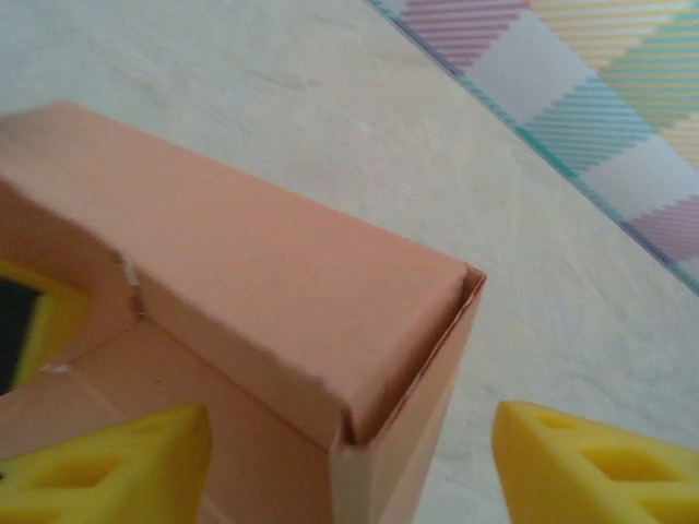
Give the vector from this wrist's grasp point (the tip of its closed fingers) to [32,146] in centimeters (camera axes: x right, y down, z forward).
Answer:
(-8.5, -6.6, 2.1)

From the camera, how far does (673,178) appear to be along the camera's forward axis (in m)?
0.436

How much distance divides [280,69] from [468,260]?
0.222m

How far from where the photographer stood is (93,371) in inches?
7.02

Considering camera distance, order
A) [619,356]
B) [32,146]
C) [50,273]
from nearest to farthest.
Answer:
[32,146]
[50,273]
[619,356]

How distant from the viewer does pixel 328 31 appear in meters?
0.376

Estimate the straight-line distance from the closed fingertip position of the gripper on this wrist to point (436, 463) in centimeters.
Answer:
25.0

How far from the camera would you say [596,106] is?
413 millimetres

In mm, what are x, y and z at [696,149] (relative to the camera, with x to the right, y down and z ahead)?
(334, -109, 404)

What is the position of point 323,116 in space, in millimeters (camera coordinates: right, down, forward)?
(-17, -120, 349)

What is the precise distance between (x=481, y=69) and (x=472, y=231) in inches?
7.08

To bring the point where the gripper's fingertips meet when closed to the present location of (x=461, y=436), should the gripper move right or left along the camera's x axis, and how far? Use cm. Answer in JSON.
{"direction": "right", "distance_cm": 8.7}

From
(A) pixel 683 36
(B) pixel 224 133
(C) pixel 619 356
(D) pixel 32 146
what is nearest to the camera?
(D) pixel 32 146

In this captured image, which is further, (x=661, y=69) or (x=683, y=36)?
(x=661, y=69)

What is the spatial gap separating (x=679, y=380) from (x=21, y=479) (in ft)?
1.859

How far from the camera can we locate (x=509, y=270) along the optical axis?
389mm

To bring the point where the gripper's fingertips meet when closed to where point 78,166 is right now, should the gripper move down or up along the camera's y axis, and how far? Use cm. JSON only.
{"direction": "up", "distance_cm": 5.9}

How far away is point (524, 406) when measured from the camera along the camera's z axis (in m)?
0.085

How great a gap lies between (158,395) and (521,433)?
5.66 inches

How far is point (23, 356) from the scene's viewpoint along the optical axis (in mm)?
140

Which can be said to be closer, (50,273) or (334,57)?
(50,273)

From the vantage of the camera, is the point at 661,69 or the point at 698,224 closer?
the point at 661,69

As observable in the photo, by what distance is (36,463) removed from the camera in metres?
0.067

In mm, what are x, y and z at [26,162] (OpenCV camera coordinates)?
(-80, -26, 107)

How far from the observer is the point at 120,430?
3.04 inches

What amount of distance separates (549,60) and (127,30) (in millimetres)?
361

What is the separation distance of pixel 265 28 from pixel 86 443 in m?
0.355
